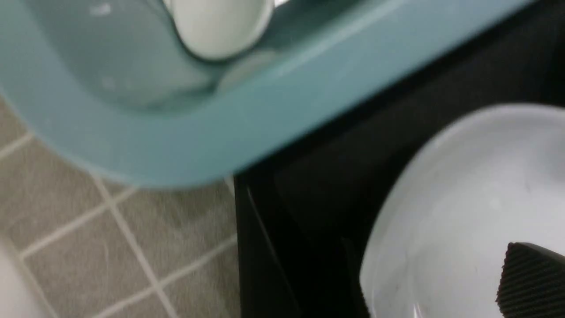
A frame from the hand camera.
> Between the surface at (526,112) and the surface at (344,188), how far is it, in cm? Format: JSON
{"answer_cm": 6.9}
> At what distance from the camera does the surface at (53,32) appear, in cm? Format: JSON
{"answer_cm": 7.7}
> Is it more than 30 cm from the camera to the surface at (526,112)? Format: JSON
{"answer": false}
